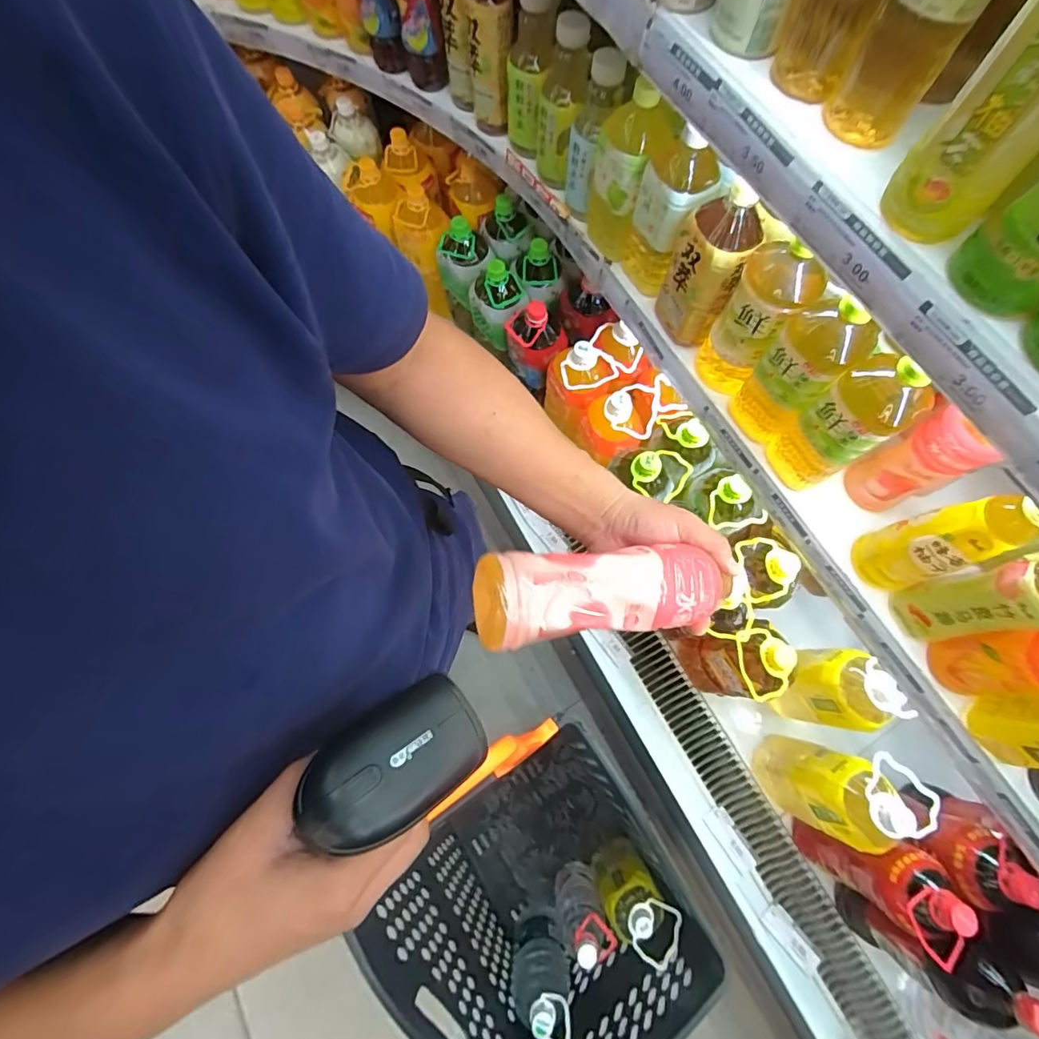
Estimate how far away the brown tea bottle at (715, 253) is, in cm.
61.8
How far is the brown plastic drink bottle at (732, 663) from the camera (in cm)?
80.8
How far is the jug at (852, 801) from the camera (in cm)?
75.8
